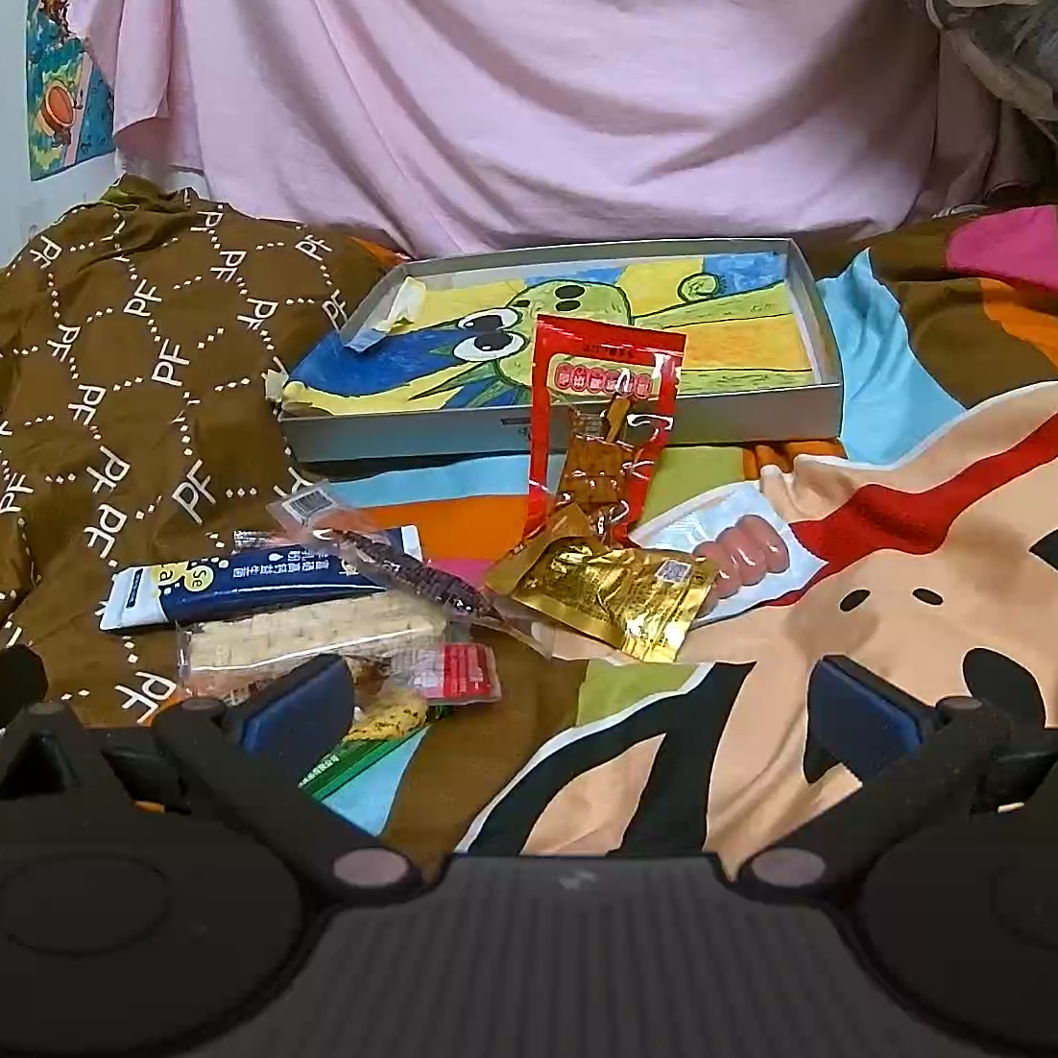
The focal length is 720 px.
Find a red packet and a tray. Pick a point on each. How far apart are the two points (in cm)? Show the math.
Red packet: at (614, 374), depth ≈ 37.3 cm
Tray: at (732, 279), depth ≈ 54.5 cm
Difference in the image plane ≈ 14.9 cm
Depth difference = 54.5 − 37.3 = 17.2 cm
Total distance = √(difference in the image plane² + depth difference²) = √(14.9² + 17.2²) = 22.8 cm
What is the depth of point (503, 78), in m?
0.585
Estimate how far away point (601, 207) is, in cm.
59.0
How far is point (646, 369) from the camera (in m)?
0.371
